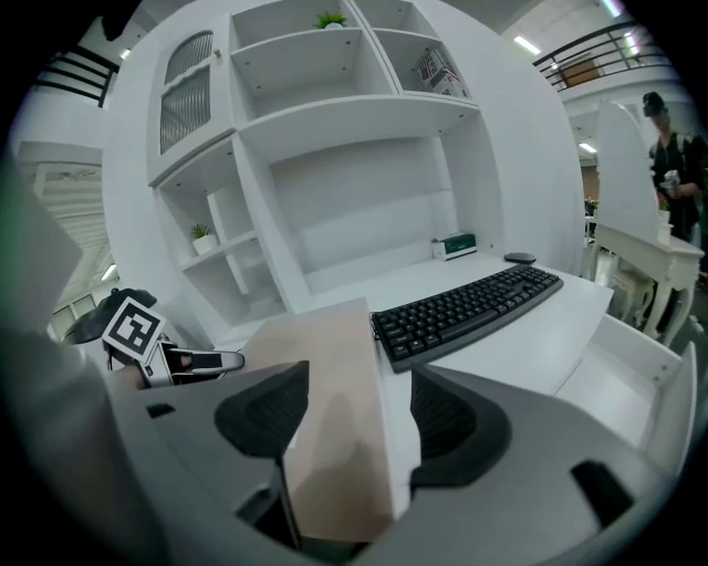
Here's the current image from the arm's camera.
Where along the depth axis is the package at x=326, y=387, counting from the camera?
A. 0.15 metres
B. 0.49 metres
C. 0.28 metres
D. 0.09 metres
A
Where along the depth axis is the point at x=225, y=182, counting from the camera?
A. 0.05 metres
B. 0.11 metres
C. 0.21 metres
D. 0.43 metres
D
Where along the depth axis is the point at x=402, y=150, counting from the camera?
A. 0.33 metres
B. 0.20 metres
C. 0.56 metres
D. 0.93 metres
C
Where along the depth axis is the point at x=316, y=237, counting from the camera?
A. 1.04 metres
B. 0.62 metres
B
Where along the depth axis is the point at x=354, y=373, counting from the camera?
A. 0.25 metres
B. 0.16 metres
B
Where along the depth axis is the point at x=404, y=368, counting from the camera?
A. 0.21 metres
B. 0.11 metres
A
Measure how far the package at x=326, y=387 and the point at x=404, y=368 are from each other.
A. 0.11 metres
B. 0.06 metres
A
